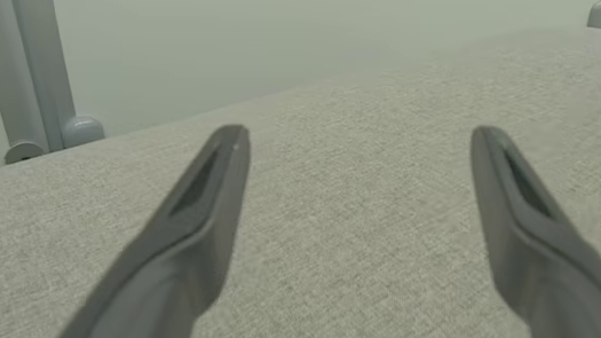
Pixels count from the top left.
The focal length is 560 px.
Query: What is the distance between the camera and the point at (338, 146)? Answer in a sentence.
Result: The distance from the camera to the point at (338, 146) is 29.4 cm.
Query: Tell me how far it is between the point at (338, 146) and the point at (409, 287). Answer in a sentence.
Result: The segment joining the point at (338, 146) and the point at (409, 287) has a length of 11.0 cm.
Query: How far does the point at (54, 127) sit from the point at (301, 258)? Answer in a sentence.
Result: The point at (54, 127) lies at a distance from the point at (301, 258) of about 48.1 cm.
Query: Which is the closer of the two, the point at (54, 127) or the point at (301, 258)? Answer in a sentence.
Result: For the point at (54, 127) versus the point at (301, 258), closer to the camera is the point at (301, 258).
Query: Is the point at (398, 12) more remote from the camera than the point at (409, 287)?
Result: Yes.
